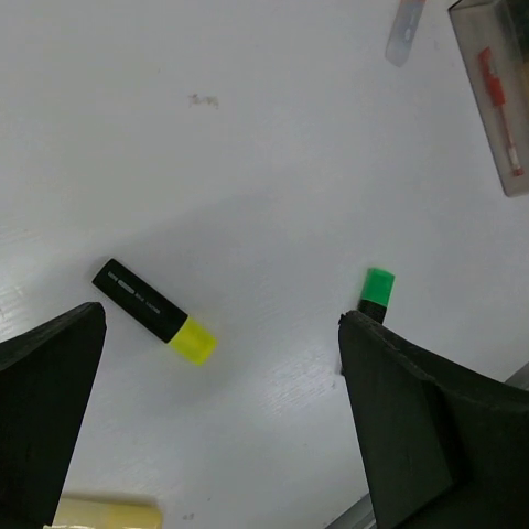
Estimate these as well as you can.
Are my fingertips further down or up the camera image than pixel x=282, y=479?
The fingertips are further up in the camera image.
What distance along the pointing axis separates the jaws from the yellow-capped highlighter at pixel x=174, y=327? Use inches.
About 3.6 inches along the axis.
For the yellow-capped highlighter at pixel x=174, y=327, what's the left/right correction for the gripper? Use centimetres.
Probably 4.2 centimetres to the left.
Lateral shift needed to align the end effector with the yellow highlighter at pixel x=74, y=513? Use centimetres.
Roughly 10.7 centimetres to the left for the yellow highlighter at pixel x=74, y=513.
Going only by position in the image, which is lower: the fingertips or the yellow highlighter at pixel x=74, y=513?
The yellow highlighter at pixel x=74, y=513 is lower in the image.
